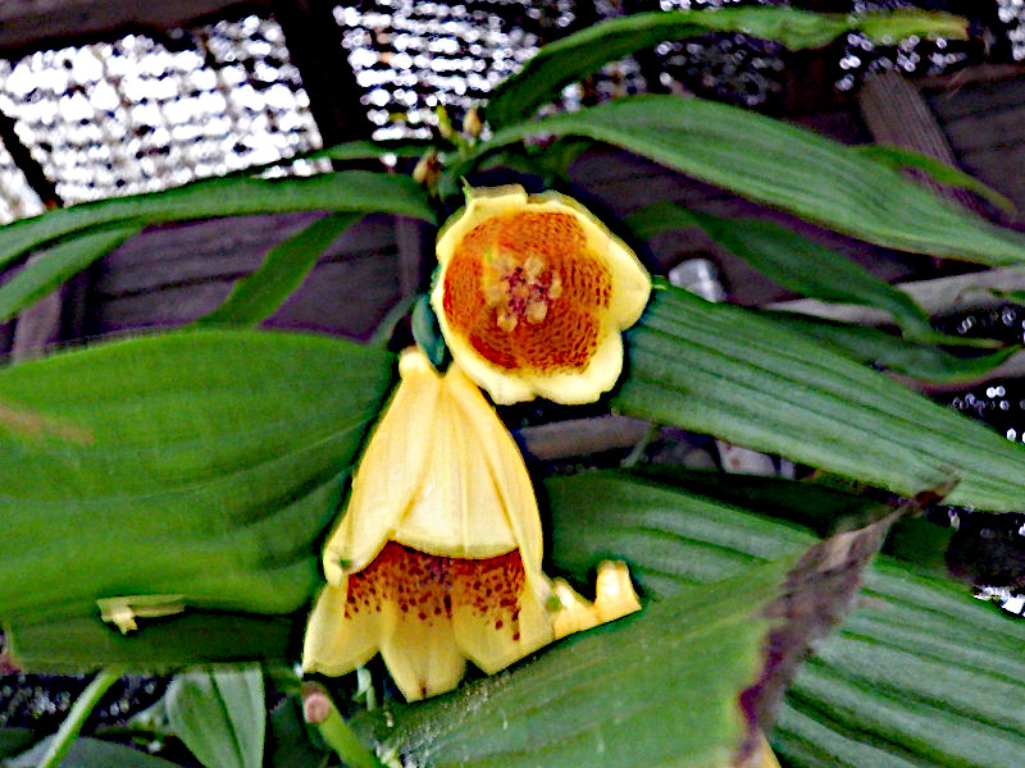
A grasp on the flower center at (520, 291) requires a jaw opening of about 1.1 cm.
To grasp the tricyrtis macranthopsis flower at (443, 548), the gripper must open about 3.4 cm.
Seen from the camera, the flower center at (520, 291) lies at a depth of 18.1 cm.
